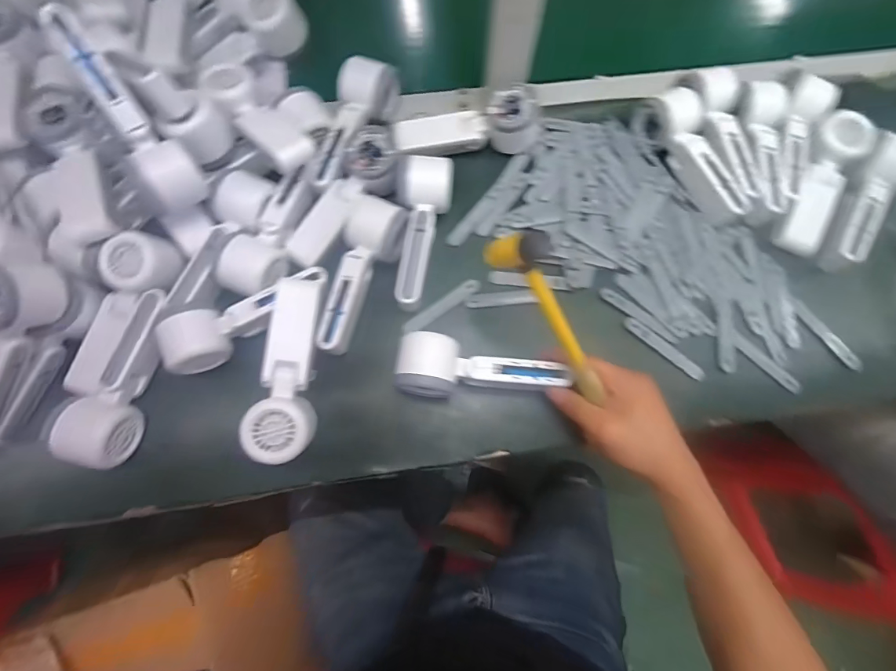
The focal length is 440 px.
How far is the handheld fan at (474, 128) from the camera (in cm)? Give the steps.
Edge pixels: (393, 148), (539, 113)
Physical size ≈ 17.2 cm
Size in pixels = √((539 − 393)² + (148 − 113)²) = 150 px
Depth = focal length × physical size / size in pixels = 440 × 17.2 / 150 = 50.5 cm
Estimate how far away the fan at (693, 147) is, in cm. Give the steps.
Edge pixels: (666, 90), (729, 223)
Physical size ≈ 16.7 cm
Size in pixels = √((729 − 666)² + (223 − 90)²) = 147 px
Depth = focal length × physical size / size in pixels = 440 × 16.7 / 147 = 50.0 cm
